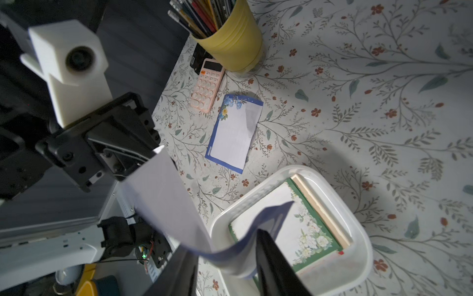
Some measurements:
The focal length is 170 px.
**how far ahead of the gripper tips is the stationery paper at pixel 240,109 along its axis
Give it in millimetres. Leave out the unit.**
331

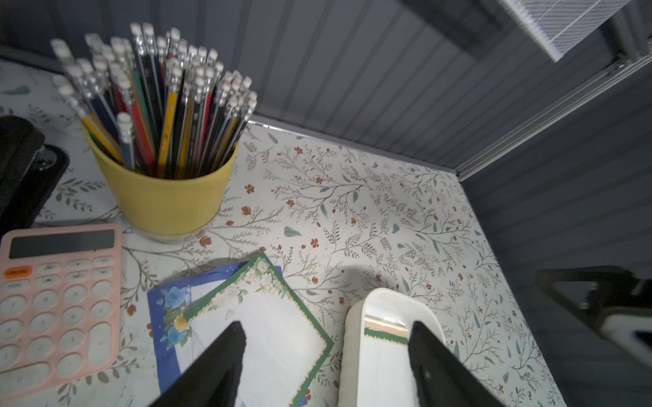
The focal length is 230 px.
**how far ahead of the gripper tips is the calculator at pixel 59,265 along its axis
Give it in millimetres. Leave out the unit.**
115

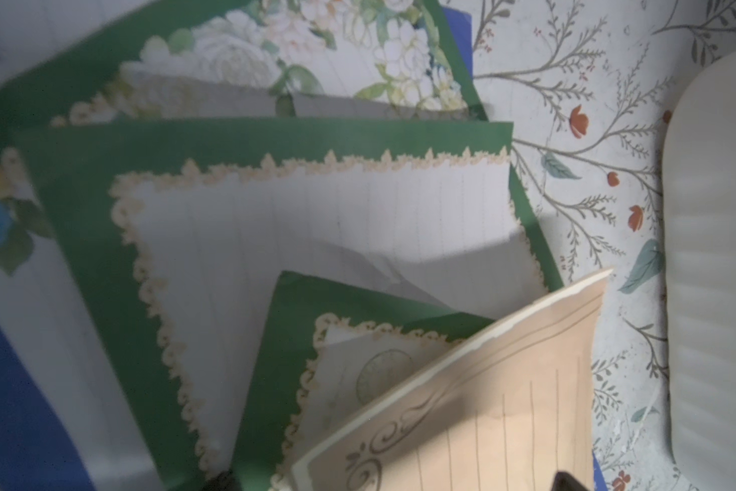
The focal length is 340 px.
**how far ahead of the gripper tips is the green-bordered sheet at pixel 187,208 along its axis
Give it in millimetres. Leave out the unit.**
12

